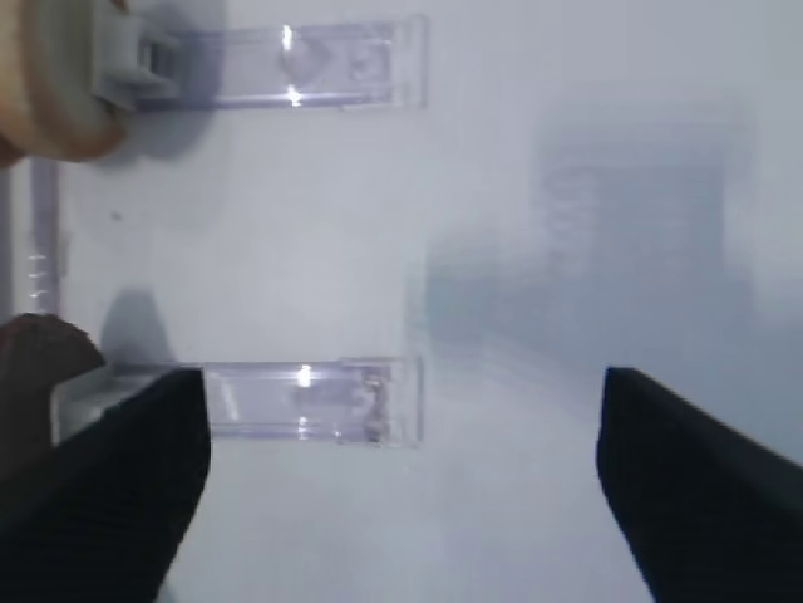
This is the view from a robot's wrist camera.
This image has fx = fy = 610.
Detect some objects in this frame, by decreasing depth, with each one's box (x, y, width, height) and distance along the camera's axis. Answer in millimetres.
- clear plastic strip: [28, 158, 32, 156]; 280 mm
- clear plastic strip: [117, 358, 307, 89]; 271 mm
- clear plastic strip: [137, 16, 291, 96]; 259 mm
- brown round object: [0, 314, 105, 166]; 225 mm
- brown round object: [0, 136, 25, 32]; 220 mm
- beige round object: [0, 0, 125, 161]; 201 mm

